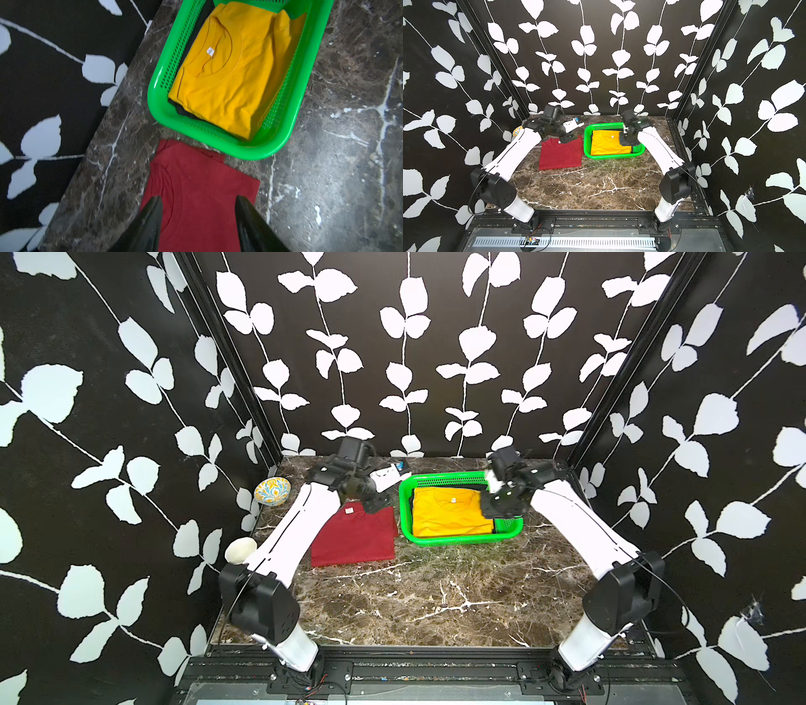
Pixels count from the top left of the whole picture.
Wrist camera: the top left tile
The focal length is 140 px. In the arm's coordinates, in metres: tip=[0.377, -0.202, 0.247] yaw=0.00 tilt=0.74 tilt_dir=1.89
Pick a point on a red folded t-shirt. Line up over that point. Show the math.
Red folded t-shirt: pixel (196, 175)
Spot straight below the gripper: (228, 171)
Offset right in the picture: about -0.071 m
Offset up in the picture: about -0.008 m
Picture right, in the arm's axes = (cos(yaw), sin(yaw)) = (cos(0.00), sin(0.00)) = (1.000, 0.000)
Picture up, in the arm's axes = (-sin(yaw), cos(yaw)) = (0.000, 1.000)
Move = offset right * picture right + offset up * picture up = -0.071 * (1.000, 0.000) + (-0.008) * (0.000, 1.000) = (-0.071, -0.008) m
Target = tip + move = (0.377, -0.202) + (-0.071, -0.008) = (0.306, -0.210) m
Length of the move = sqrt((-0.071)^2 + (-0.008)^2) = 0.071 m
Already lined up (within 0.02 m)? 0.071 >= 0.02, so no
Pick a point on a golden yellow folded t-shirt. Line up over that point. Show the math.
Golden yellow folded t-shirt: pixel (229, 72)
Spot straight below the gripper: (228, 171)
Offset right in the picture: about 0.017 m
Offset up in the picture: about 0.191 m
Picture right, in the arm's axes = (cos(yaw), sin(yaw)) = (cos(0.00), sin(0.00)) = (1.000, 0.000)
Picture up, in the arm's axes = (-sin(yaw), cos(yaw)) = (0.000, 1.000)
Move = offset right * picture right + offset up * picture up = 0.017 * (1.000, 0.000) + 0.191 * (0.000, 1.000) = (0.017, 0.191) m
Target = tip + move = (0.377, -0.202) + (0.017, 0.191) = (0.394, -0.011) m
Length of the move = sqrt(0.017^2 + 0.191^2) = 0.192 m
Already lined up (within 0.02 m)? 0.192 >= 0.02, so no
